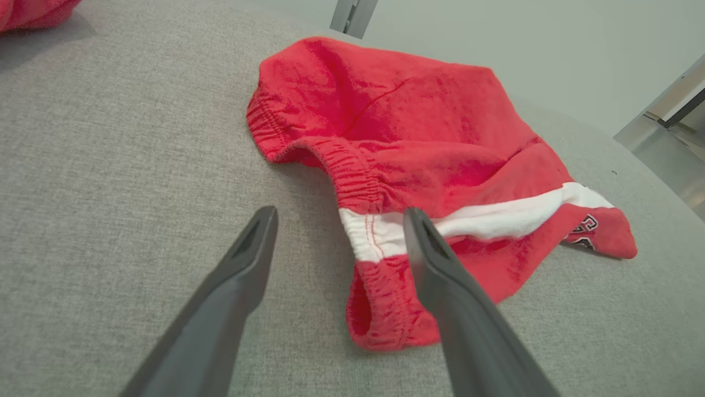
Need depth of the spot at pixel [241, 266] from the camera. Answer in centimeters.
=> 7.8
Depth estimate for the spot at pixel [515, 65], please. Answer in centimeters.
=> 81.4
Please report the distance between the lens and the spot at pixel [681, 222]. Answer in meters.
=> 0.416
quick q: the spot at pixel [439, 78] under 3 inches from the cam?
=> no
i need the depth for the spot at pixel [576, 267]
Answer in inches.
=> 9.4
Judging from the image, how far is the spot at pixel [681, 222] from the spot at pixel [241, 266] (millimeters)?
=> 567
